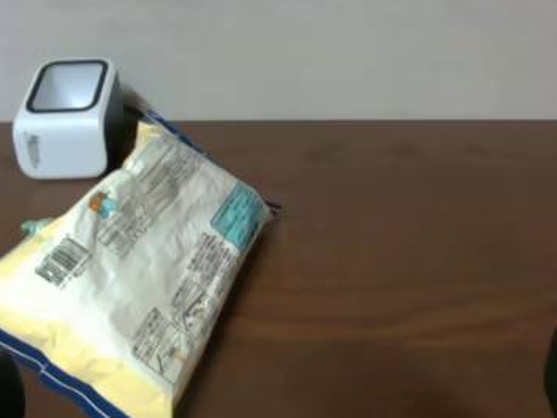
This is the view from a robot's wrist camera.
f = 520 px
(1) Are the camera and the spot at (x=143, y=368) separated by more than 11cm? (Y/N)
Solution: Y
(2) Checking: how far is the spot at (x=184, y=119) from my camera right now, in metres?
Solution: 0.618m
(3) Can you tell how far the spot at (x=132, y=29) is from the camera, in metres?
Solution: 0.562m
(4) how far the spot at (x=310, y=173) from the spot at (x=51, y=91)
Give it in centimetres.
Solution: 27.4cm
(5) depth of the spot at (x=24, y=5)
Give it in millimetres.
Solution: 554mm
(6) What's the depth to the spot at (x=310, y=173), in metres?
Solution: 0.503m
